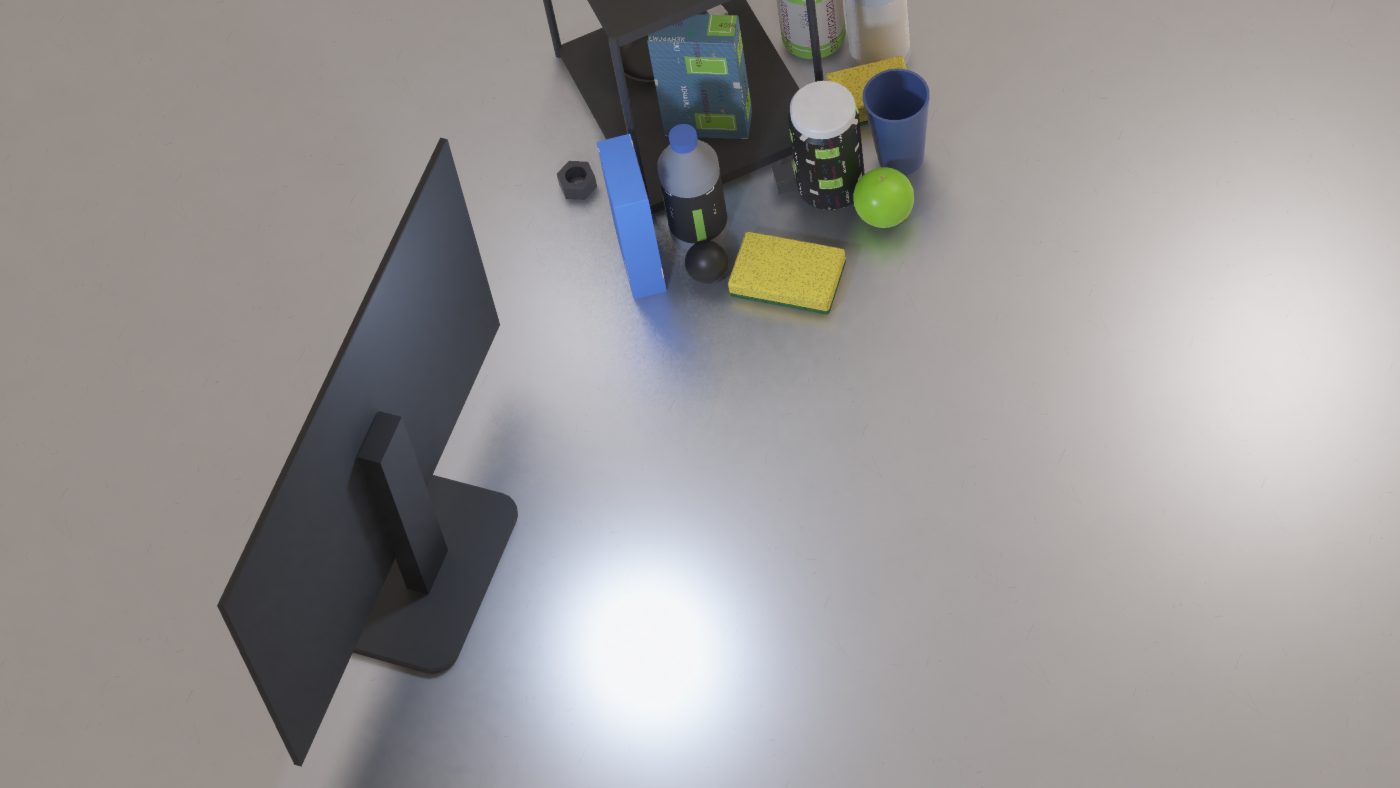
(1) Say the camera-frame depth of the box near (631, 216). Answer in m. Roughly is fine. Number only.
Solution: 3.4
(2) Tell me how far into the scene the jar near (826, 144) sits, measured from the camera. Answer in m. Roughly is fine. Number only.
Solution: 3.5
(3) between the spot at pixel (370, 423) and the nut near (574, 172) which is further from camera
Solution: nut near (574, 172)
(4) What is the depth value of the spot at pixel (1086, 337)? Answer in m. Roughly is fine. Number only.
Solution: 3.4
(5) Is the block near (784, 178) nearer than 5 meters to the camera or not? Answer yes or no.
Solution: Yes
